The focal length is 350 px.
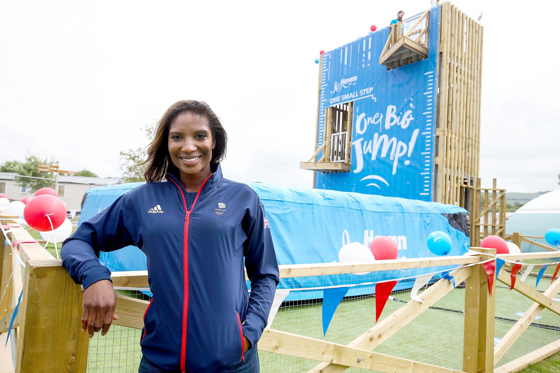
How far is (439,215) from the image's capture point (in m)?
8.61

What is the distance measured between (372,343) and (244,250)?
4.67 ft

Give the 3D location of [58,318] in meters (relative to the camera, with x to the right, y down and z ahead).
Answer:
(-0.77, 0.46, 1.23)

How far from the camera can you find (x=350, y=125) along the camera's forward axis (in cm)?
1307

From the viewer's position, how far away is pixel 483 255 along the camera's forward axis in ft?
10.1

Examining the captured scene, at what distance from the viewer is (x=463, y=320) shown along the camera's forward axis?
5414 mm

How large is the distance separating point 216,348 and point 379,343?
160 centimetres

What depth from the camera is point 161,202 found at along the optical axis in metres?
1.32

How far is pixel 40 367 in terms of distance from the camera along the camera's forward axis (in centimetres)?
121

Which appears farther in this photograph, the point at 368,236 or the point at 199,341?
the point at 368,236

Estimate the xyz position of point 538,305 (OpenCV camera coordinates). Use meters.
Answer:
(2.98, 1.38, 4.09)

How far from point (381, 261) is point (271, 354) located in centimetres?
206

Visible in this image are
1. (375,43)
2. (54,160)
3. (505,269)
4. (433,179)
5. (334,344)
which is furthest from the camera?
(54,160)

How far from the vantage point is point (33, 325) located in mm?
1185

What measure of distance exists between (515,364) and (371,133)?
9074mm

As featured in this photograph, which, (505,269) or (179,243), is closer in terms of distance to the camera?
(179,243)

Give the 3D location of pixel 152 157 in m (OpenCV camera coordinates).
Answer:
(-0.56, -0.13, 1.56)

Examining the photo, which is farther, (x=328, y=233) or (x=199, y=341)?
(x=328, y=233)

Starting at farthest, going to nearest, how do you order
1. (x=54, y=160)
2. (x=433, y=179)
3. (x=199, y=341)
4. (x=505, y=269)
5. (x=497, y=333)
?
(x=54, y=160) → (x=433, y=179) → (x=497, y=333) → (x=505, y=269) → (x=199, y=341)

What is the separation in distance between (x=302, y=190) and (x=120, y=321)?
4.81 metres

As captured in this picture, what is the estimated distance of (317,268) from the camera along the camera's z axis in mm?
2086

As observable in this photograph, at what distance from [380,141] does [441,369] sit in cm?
969

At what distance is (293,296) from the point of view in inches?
214
